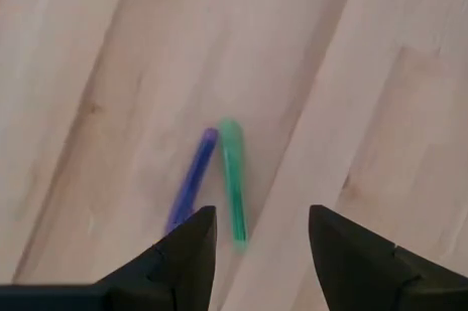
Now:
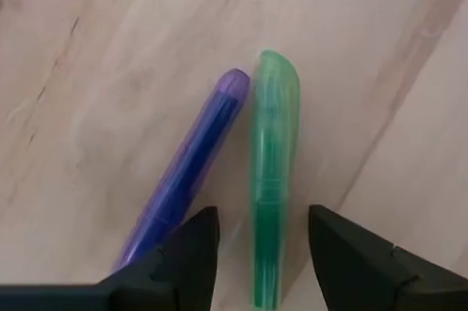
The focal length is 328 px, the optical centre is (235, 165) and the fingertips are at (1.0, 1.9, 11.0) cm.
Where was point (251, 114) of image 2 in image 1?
[221, 147]
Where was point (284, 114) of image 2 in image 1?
[236, 145]
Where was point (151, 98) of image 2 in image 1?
[171, 145]
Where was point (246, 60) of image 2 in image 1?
[215, 123]
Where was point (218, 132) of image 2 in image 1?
[205, 158]
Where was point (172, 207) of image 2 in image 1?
[189, 197]
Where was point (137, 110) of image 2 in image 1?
[165, 152]
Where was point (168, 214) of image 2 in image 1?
[186, 203]
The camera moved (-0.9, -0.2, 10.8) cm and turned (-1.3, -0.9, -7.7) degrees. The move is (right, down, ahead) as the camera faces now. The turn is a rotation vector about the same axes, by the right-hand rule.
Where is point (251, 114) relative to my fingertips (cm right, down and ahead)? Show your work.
Match in image 1: (221, 147)
Lens distortion: small
Without the rotation = (221, 147) rotated by (1.3, 0.9, 7.7) degrees = (229, 138)
Shift in y = 138 - 114 = 24 px
Pixels from centre = 138 - 165 = -27 px
Depth = (focal length · move down - pixels from centre · move ahead) / shift = (328 · (-0.2) - (-27) · 10.8) / 24 = (-65.6 - (-291.6)) / 24 = 226 / 24 = 9.4 cm
Right of the camera = (x - centre x) · depth / focal length = (251 - 235) · 9.4 / 328 = 0.5 cm
Down from the camera = (y - centre y) · depth / focal length = (114 - 165) · 9.4 / 328 = -1.5 cm
Offset = (right, down, depth) - fingertips = (0.5, -1.5, 9.4) - (1.0, 1.9, 11.0) = (-0.5, -3.4, -1.6) cm
Between the fingers? no
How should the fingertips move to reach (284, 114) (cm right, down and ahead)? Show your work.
Match in image 1: (236, 145)
Lens distortion: small
Without the rotation = (236, 145) rotated by (1.3, 0.9, 7.7) degrees = (244, 138)
Shift in x = 244 - 284 = -40 px
Pixels from centre = 244 - 235 = 9 px
Depth = (focal length · move right - pixels from centre · move ahead) / shift = (328 · (-0.9) - 9 · 10.8) / (-40) = (-295.2 - 97.2) / (-40) = -392.4 / (-40) = 9.8 cm
Right of the camera = (x - centre x) · depth / focal length = (284 - 235) · 9.8 / 328 = 1.5 cm
Down from the camera = (y - centre y) · depth / focal length = (114 - 165) · 9.8 / 328 = -1.5 cm
Offset = (right, down, depth) - fingertips = (1.5, -1.5, 9.8) - (1.0, 1.9, 11.0) = (0.5, -3.4, -1.2) cm
Between the fingers? no
